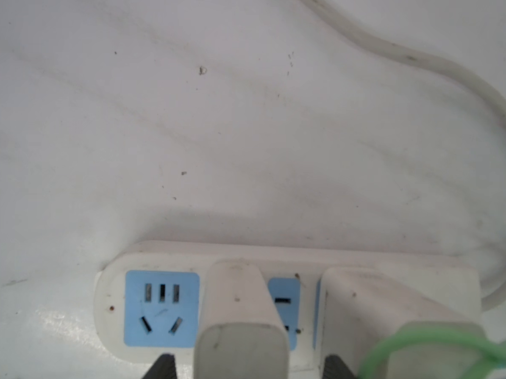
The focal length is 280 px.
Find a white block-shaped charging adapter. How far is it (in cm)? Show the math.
Pixel: (243, 346)
Endpoints: (193, 369), (287, 373)
Size in pixels = √((287 - 193)² + (373 - 369)²) = 94 px
True size ≈ 2.5 cm
Distance from the camera = focal length × true size / size in pixels = 280 × 2.5 / 94 = 7.4 cm
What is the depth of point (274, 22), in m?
0.153
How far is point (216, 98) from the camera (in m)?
0.153
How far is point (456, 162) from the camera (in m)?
0.168
